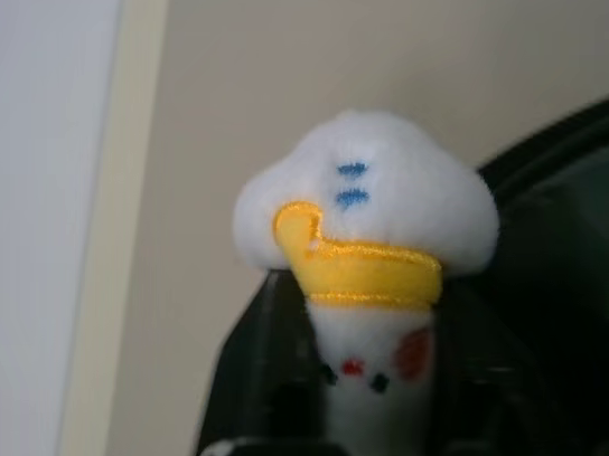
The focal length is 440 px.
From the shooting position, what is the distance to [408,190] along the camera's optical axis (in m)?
0.067

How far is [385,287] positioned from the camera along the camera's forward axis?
0.065 meters

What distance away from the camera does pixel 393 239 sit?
2.60 inches

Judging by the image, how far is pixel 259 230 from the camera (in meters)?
0.079

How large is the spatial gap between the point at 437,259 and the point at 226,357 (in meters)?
0.036

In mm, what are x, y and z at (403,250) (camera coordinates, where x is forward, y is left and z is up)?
(67, -15, -4)

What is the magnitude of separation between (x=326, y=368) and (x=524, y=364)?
28mm

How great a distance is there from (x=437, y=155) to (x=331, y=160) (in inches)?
0.71

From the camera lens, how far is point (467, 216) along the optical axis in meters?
0.070

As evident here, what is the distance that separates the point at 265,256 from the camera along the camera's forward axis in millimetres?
79

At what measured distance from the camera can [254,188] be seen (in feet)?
0.274

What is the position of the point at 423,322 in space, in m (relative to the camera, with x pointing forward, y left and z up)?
(0.066, -0.018, -0.014)

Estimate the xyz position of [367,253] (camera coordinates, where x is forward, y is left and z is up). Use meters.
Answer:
(0.066, -0.010, -0.004)

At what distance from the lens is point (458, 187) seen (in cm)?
7.1

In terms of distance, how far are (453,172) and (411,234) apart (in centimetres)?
1.5

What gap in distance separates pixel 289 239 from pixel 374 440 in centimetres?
3.3

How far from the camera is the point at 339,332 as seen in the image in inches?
2.52

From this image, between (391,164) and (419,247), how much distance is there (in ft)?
0.045
